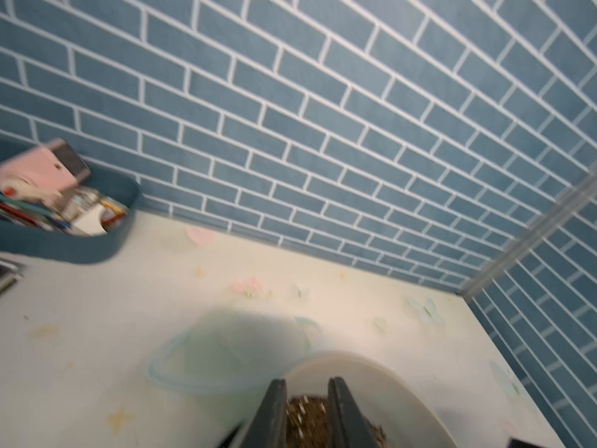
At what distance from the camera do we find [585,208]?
23.52 inches

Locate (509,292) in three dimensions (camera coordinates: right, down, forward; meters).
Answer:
(0.610, 0.184, 0.688)

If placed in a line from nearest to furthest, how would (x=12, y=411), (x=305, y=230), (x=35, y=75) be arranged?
(x=12, y=411) < (x=35, y=75) < (x=305, y=230)

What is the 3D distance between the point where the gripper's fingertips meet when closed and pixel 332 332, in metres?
0.40

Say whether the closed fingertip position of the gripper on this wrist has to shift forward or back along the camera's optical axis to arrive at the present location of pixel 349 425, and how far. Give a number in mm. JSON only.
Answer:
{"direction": "back", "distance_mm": 26}

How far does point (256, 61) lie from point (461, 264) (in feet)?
2.42

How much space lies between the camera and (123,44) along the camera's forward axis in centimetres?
39.5

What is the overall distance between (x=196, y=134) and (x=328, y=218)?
316mm

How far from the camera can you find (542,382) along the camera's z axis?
0.57m

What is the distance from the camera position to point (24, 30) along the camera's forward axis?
37.8cm

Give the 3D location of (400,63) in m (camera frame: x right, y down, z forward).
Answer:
(0.174, -0.253, 0.434)

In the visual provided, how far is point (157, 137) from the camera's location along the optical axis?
1.537ft

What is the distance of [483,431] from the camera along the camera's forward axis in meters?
0.43

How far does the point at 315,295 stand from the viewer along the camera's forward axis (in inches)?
20.21

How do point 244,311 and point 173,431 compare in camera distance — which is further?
point 244,311

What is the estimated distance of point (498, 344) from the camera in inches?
26.64

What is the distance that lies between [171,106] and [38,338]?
35.3cm

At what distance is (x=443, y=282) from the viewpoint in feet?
2.53

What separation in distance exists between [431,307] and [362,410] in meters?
0.51

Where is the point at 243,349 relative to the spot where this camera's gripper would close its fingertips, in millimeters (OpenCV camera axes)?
(-85, 121, 278)

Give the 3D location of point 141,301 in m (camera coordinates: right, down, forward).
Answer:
(-0.227, 0.106, 0.368)

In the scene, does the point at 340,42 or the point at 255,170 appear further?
the point at 255,170

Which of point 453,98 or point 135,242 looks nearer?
point 135,242

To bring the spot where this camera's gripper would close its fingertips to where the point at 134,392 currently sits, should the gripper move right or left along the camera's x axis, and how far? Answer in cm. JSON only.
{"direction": "left", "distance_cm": 19.2}

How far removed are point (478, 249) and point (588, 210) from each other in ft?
0.79

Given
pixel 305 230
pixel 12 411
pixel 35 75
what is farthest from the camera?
pixel 305 230

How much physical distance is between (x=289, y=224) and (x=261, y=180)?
123 millimetres
